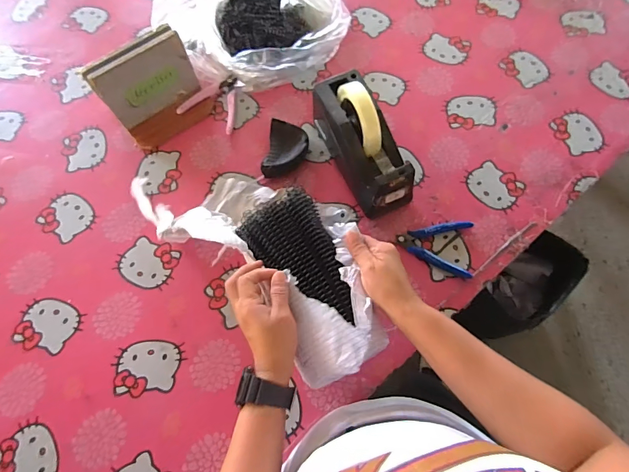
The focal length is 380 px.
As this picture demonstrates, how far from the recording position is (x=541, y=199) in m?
0.579

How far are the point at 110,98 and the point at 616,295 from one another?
1.652 m

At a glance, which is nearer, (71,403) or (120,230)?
(71,403)

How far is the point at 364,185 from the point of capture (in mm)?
544

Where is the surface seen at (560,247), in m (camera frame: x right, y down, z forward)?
(0.708, 0.032, 1.091)

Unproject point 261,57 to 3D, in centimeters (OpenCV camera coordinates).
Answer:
(-8.9, -29.8, 63.4)

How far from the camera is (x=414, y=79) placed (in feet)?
2.217

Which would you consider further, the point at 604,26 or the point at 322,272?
the point at 604,26

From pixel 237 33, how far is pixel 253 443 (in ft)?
2.110

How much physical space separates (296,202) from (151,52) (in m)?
0.338

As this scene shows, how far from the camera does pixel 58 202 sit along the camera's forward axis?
1.966ft

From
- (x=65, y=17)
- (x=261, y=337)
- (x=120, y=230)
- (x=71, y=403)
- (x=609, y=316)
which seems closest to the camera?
(x=261, y=337)

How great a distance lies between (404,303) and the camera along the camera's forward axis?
40.9cm

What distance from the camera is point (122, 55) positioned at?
0.556m

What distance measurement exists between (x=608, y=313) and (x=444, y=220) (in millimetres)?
1146

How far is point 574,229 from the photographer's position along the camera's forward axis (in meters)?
1.411

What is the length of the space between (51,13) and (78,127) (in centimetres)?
30.7

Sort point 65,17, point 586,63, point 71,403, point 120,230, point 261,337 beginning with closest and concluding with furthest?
point 261,337
point 71,403
point 120,230
point 586,63
point 65,17

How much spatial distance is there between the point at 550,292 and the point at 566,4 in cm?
77.2

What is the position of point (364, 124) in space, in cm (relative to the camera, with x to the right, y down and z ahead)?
(6.8, -15.0, 50.8)

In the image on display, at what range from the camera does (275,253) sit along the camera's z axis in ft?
1.503

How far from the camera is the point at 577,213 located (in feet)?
4.666

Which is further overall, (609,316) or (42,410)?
(609,316)
